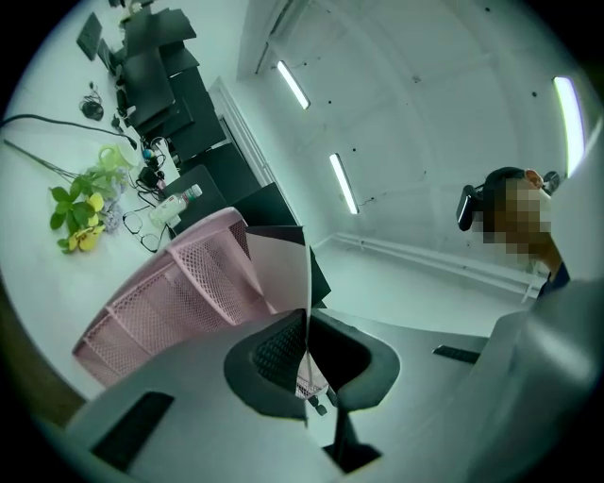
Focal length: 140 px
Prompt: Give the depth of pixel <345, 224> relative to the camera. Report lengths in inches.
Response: About 145.6 in.

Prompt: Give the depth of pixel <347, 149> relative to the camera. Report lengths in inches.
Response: About 94.1 in.

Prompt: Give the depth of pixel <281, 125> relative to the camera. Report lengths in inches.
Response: About 114.0 in.

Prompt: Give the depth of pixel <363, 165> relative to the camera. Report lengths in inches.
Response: About 92.5 in.

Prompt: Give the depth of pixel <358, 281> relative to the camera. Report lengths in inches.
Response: About 98.0 in.

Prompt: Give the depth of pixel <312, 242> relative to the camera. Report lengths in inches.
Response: About 143.2 in.

